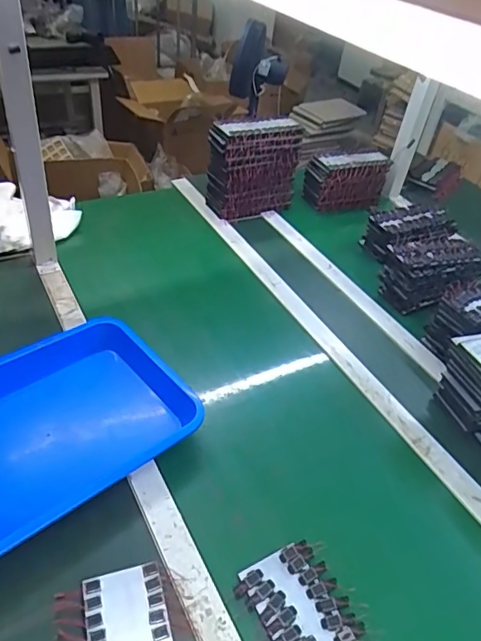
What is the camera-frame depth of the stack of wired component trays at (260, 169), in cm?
123.0
